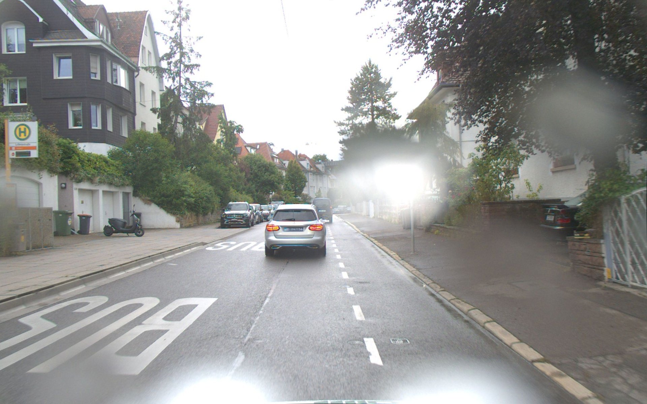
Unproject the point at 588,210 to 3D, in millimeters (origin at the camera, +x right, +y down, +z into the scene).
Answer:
(3989, 181, 8366)

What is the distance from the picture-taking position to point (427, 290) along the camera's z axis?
9262 millimetres

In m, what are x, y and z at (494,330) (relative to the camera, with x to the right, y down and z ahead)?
(1.95, 1.48, 6.41)

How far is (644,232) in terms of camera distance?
8096 mm

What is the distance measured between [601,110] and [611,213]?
1.51 meters

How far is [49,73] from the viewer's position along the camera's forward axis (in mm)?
34658

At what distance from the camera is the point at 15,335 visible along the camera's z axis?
6134mm

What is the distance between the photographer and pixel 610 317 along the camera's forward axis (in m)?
6.14

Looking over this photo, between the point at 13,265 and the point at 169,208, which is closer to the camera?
the point at 13,265

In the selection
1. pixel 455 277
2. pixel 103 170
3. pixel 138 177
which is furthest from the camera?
pixel 138 177

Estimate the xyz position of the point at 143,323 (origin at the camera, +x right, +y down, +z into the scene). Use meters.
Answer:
(-2.34, 1.50, 6.85)

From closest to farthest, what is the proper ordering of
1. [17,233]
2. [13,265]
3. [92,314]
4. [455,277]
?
1. [92,314]
2. [455,277]
3. [13,265]
4. [17,233]

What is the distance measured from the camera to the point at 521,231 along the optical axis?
14.2 m

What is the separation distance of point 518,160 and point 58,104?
96.0 feet

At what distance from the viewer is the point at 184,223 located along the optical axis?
1341 inches

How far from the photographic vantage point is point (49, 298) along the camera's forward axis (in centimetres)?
844

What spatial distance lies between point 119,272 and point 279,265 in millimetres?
3763

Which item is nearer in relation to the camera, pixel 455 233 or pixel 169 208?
pixel 455 233

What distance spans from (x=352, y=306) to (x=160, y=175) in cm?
2857

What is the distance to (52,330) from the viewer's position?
251 inches

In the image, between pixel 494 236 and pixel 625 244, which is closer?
pixel 625 244

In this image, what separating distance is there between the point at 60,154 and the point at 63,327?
70.3ft

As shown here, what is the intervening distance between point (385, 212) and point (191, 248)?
22413 mm
